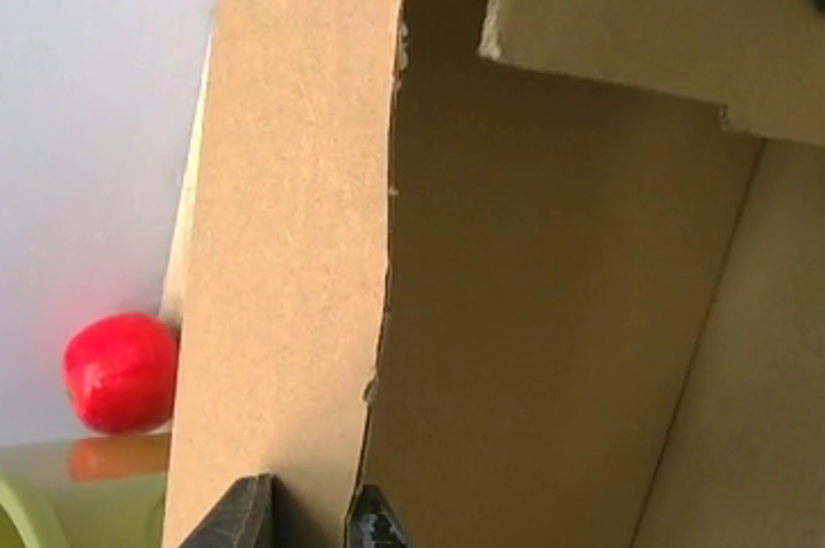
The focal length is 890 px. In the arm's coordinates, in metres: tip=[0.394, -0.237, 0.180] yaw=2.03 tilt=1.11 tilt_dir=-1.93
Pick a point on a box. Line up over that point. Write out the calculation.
Box: at (601, 252)
Going straight down, the gripper lands at: (810, 393)
Error right in the image ≈ -0.033 m
Error up in the image ≈ 0.040 m
Image right, in the arm's axes = (cos(yaw), sin(yaw)) = (cos(2.03), sin(2.03)) = (-0.443, 0.896)
Image up, in the arm's axes = (-sin(yaw), cos(yaw)) = (-0.896, -0.443)
Move = error right × image right + error up × image up = -0.033 × (-0.443, 0.896) + 0.040 × (-0.896, -0.443) = (-0.021, -0.047) m
Target = tip + move = (0.394, -0.237) + (-0.021, -0.047) = (0.373, -0.284) m
Length of the move = √((-0.021)² + (-0.047)²) = 0.051 m
Lined up before moving (within 0.02 m)? 0.051 ≥ 0.02, so no
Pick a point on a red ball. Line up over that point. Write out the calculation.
Red ball: at (123, 361)
Going straight down, the gripper lands at: (810, 393)
Error right in the image ≈ -0.384 m
Error up in the image ≈ -0.031 m (as if seen from straight overhead; perspective puts the point's pixel above the landing spot)
Image right, in the arm's axes = (cos(yaw), sin(yaw)) = (cos(2.03), sin(2.03)) = (-0.443, 0.896)
Image up, in the arm's axes = (-sin(yaw), cos(yaw)) = (-0.896, -0.443)
Move = error right × image right + error up × image up = -0.384 × (-0.443, 0.896) + (-0.031) × (-0.896, -0.443) = (0.198, -0.330) m
Target = tip + move = (0.394, -0.237) + (0.198, -0.330) = (0.592, -0.567) m
Length of the move = √(0.198² + (-0.330)²) = 0.385 m
Lined up before moving (within 0.02 m)? 0.385 ≥ 0.02, so no
